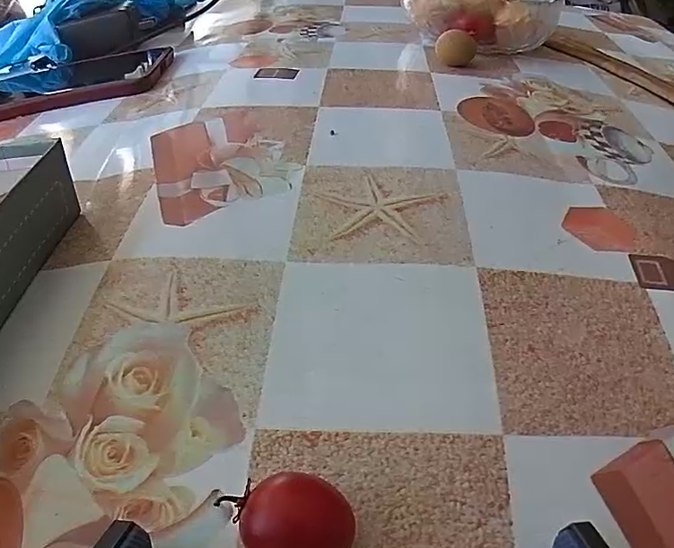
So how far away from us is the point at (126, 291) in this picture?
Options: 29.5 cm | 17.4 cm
17.4 cm
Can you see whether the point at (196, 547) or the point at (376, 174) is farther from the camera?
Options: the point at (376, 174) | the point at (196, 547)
the point at (376, 174)
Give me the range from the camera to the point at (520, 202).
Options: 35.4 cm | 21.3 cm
21.3 cm
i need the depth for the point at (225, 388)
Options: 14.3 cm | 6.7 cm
14.3 cm
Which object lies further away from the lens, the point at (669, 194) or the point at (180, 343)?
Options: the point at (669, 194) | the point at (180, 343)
the point at (669, 194)
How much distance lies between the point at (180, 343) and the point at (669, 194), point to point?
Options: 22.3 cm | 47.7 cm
22.3 cm
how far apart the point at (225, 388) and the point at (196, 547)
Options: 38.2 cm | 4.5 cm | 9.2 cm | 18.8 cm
4.5 cm
